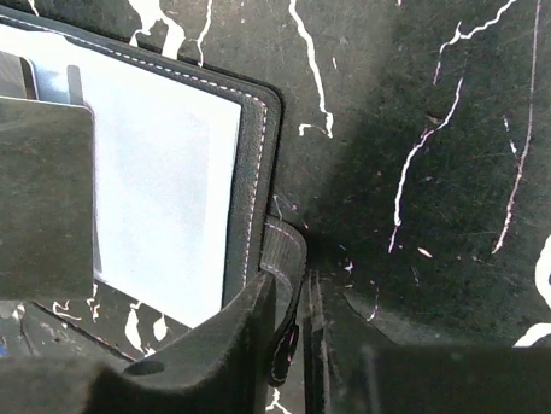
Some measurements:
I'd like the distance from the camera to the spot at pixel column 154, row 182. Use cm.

16.3 cm

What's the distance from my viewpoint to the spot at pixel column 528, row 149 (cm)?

10.8 cm

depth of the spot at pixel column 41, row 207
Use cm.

18.4 cm

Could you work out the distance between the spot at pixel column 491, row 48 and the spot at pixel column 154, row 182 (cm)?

11.0 cm

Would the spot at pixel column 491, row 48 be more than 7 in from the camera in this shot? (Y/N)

N

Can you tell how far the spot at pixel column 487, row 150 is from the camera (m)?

0.113 m

